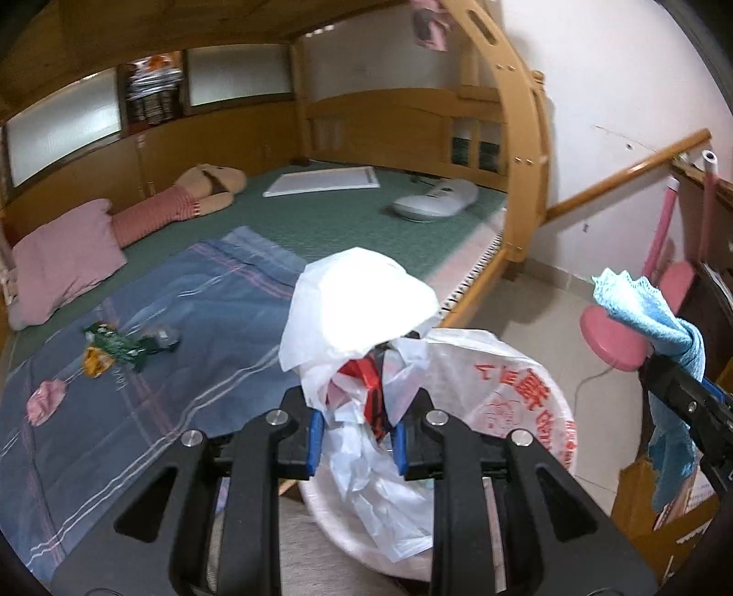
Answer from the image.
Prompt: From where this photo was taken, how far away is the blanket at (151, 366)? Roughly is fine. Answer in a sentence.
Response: I'd say 15 inches.

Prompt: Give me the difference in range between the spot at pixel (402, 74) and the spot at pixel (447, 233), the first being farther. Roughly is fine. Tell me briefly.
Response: Around 14 inches deeper.

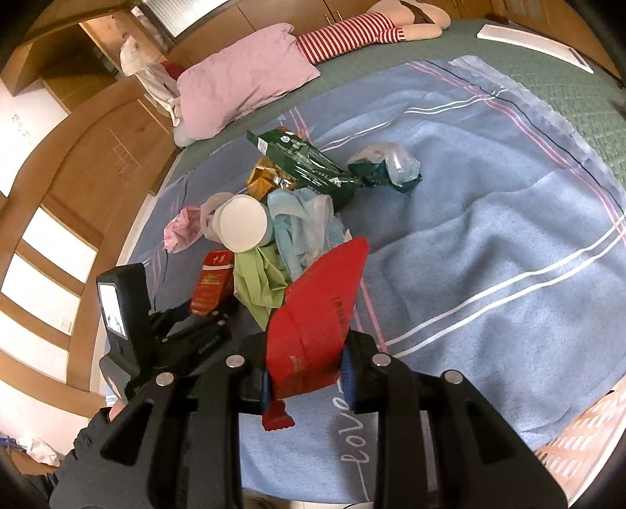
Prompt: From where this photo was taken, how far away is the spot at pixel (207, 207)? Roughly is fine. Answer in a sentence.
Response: I'd say 12 inches.

